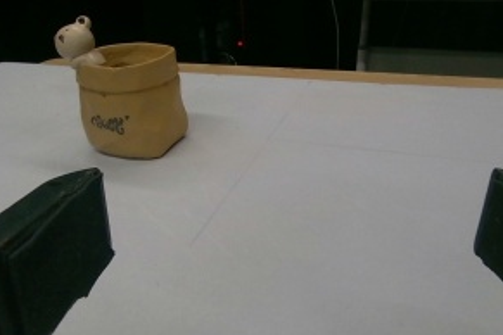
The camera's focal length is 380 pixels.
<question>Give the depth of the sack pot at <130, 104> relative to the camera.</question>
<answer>10.9 in</answer>
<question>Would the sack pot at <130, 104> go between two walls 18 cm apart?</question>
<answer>Yes</answer>
